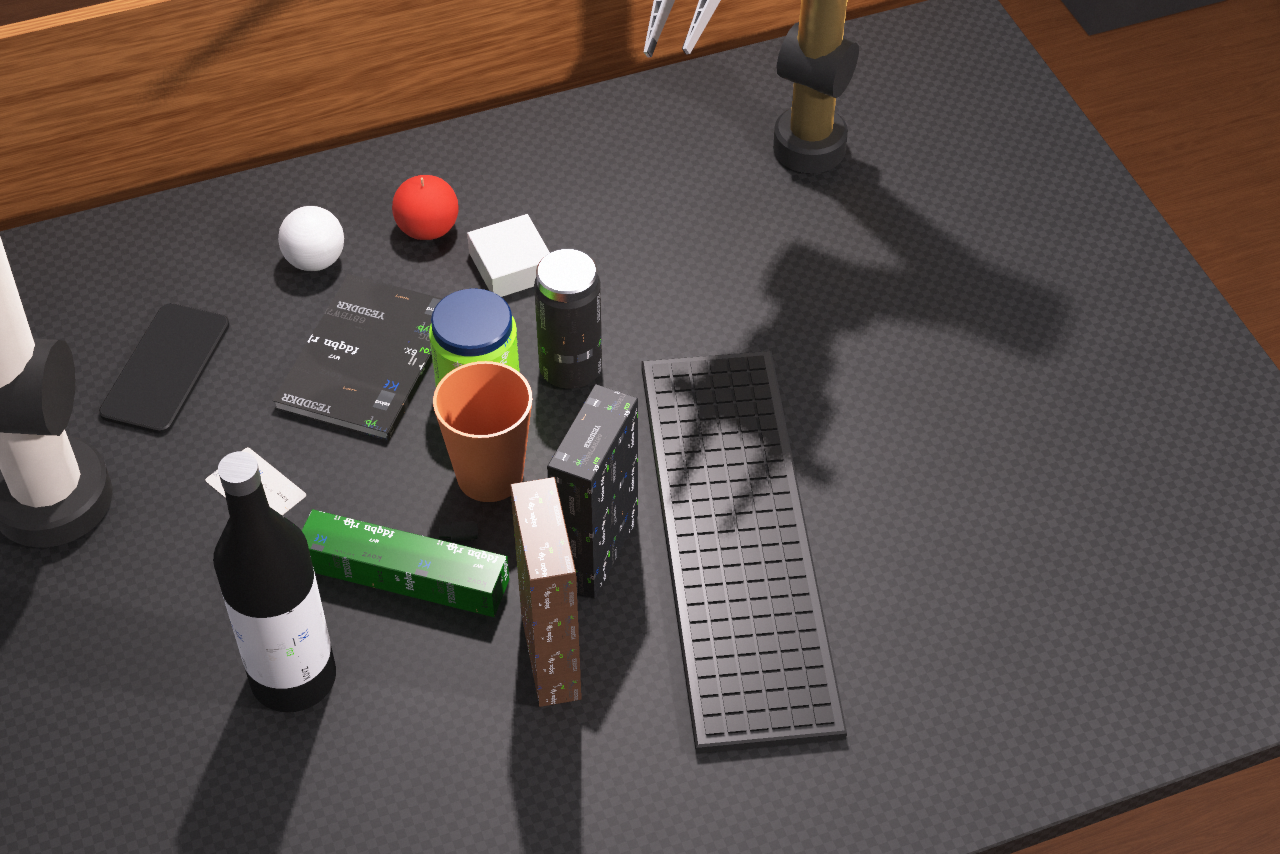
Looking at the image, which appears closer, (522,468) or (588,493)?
(588,493)

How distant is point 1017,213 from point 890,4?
45.5cm

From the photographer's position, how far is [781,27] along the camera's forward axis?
7.715ft

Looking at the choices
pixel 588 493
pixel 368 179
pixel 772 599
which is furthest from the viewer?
pixel 368 179

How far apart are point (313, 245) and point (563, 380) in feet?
0.98

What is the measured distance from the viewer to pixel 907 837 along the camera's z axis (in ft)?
5.26

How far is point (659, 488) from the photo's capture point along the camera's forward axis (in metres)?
1.81

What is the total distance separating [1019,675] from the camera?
1.70m

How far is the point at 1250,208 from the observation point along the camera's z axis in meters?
3.19

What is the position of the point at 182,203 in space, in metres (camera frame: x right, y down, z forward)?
(-0.488, -0.239, 2.062)

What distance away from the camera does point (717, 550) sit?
176.6cm

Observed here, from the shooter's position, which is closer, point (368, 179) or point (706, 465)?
point (706, 465)

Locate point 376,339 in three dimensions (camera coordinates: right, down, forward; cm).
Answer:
(-26.3, -8.7, 192.4)

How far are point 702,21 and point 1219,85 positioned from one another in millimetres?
2004

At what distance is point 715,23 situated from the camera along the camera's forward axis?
2308 mm

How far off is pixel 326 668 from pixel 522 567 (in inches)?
8.12

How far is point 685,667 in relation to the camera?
1.69m
